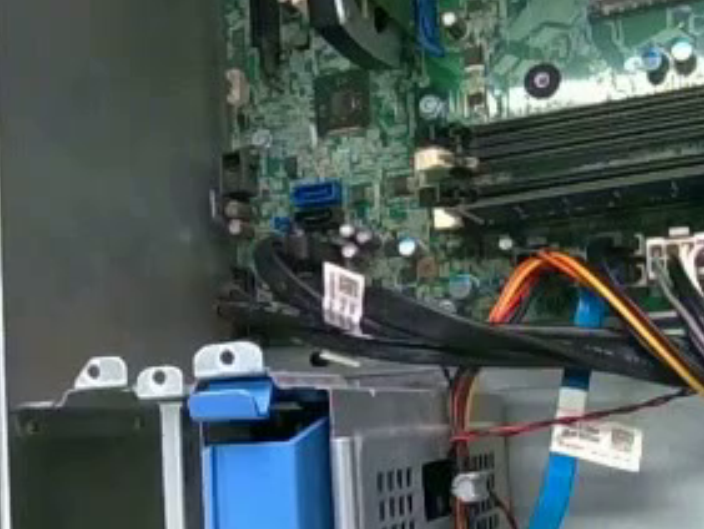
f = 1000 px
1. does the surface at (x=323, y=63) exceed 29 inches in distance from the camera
no
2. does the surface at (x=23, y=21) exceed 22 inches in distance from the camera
no
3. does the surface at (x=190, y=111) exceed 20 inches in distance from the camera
no
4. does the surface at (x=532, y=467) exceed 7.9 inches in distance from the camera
yes
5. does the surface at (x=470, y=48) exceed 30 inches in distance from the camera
no
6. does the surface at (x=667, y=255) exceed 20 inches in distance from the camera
no
